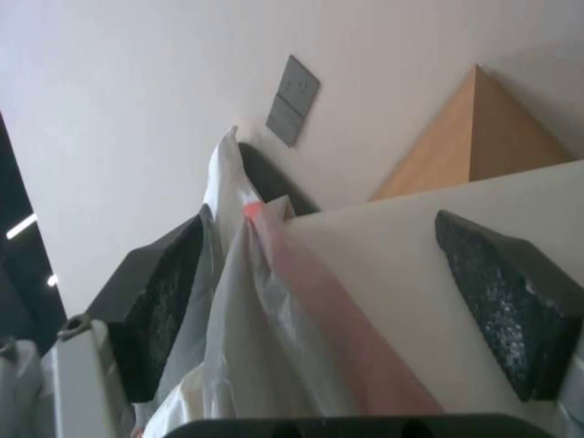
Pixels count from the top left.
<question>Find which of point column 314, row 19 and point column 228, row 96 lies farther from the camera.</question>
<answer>point column 228, row 96</answer>
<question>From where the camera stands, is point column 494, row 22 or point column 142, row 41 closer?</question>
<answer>point column 494, row 22</answer>
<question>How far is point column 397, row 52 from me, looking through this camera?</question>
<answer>approximately 60.6 centimeters</answer>
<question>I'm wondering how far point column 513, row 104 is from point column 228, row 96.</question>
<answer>approximately 67.5 centimeters</answer>
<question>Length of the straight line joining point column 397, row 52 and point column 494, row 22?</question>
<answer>approximately 16.6 centimeters</answer>
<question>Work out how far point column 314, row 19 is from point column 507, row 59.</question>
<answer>approximately 38.1 centimeters</answer>
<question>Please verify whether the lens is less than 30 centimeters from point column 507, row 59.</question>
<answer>no</answer>
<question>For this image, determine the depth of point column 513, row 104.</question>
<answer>approximately 52.5 centimeters</answer>
